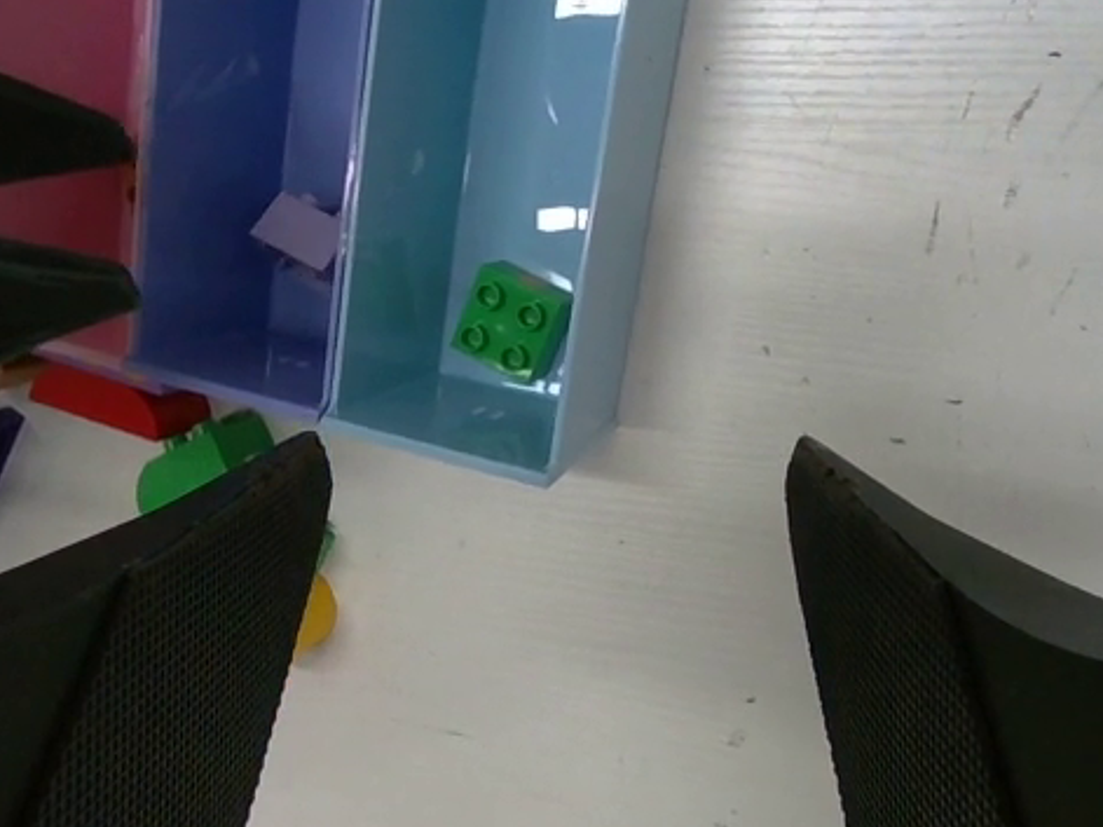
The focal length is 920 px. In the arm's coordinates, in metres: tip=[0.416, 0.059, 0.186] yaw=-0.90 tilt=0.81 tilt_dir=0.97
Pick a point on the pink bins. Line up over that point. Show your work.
Pink bins: at (62, 15)
Going straight down, the gripper lands at: (724, 348)
Offset right in the image ~ -0.238 m
Offset up in the image ~ 0.116 m
Image right, in the arm's axes = (cos(yaw), sin(yaw)) = (cos(-0.90), sin(-0.90)) = (0.622, -0.783)
Image up, in the arm's axes = (-sin(yaw), cos(yaw)) = (0.783, 0.622)
Move = offset right * image right + offset up * image up = -0.238 * (0.622, -0.783) + 0.116 * (0.783, 0.622) = (-0.057, 0.259) m
Goal = tip + move = (0.416, 0.059) + (-0.057, 0.259) = (0.359, 0.318) m
Distance to move = sqrt((-0.057)**2 + 0.259**2) = 0.265 m
Lined up already (within 0.02 m)? 0.265 >= 0.02, so no
